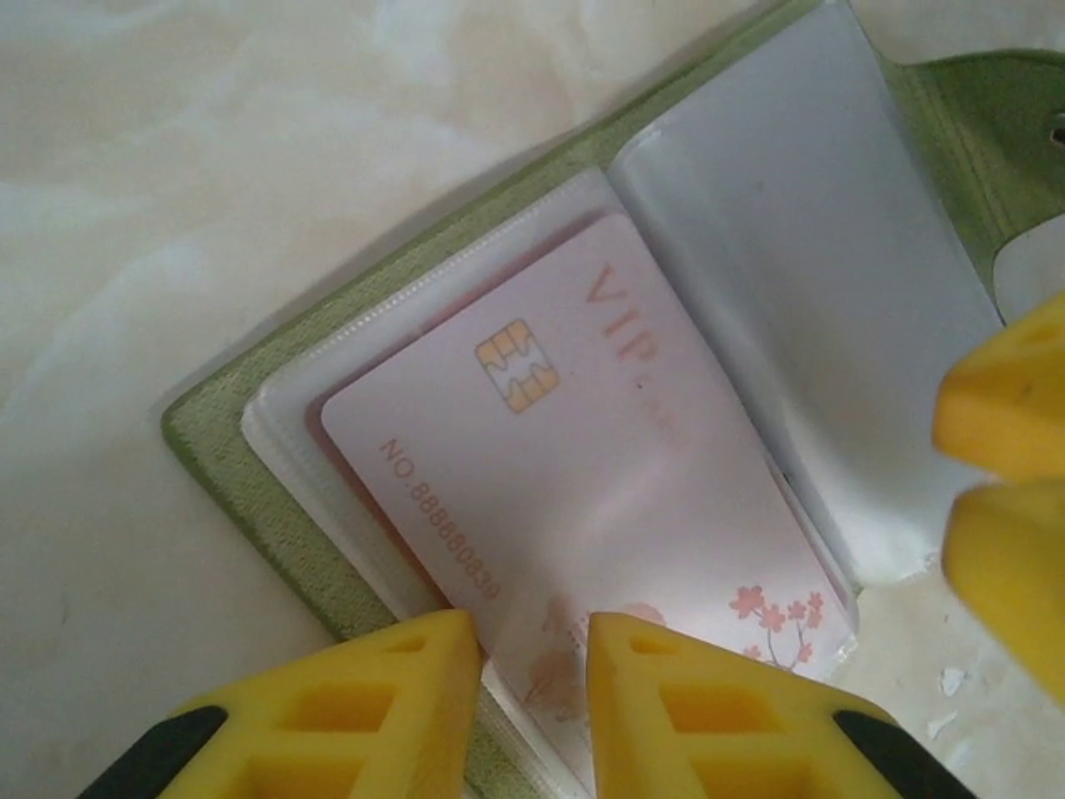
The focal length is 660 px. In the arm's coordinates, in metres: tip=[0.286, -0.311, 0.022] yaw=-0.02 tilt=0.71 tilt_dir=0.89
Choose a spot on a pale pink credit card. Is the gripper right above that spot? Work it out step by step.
Pale pink credit card: at (566, 450)
Going straight down, the gripper lands at: (527, 643)
Gap right in the image ≈ 0.005 m
Gap up in the image ≈ 0.027 m
Image right, in the arm's axes = (cos(yaw), sin(yaw)) = (cos(-0.02), sin(-0.02)) = (1.000, -0.020)
Image up, in the arm's axes = (-sin(yaw), cos(yaw)) = (0.020, 1.000)
Move = gap right × image right + gap up × image up = 0.005 × (1.000, -0.020) + 0.027 × (0.020, 1.000) = (0.006, 0.027) m
Target = tip + move = (0.286, -0.311) + (0.006, 0.027) = (0.292, -0.284) m
Distance to move = √(0.006² + 0.027²) = 0.028 m
Lined up (within 0.02 m)? 0.028 ≥ 0.02, so no
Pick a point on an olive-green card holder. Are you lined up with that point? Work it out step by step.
Olive-green card holder: at (225, 458)
Going straight down, the gripper lands at: (527, 643)
Gap right in the image ≈ -0.040 m
Gap up in the image ≈ 0.025 m
Image right, in the arm's axes = (cos(yaw), sin(yaw)) = (cos(-0.02), sin(-0.02)) = (1.000, -0.020)
Image up, in the arm's axes = (-sin(yaw), cos(yaw)) = (0.020, 1.000)
Move = gap right × image right + gap up × image up = -0.040 × (1.000, -0.020) + 0.025 × (0.020, 1.000) = (-0.040, 0.026) m
Target = tip + move = (0.286, -0.311) + (-0.040, 0.026) = (0.246, -0.285) m
Distance to move = √((-0.040)² + 0.026²) = 0.048 m
Lined up (within 0.02 m)? 0.048 ≥ 0.02, so no
